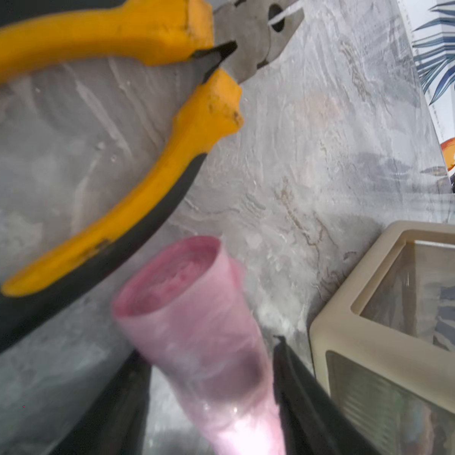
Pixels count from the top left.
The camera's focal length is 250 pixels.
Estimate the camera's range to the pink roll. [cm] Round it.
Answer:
Roughly 9 centimeters.
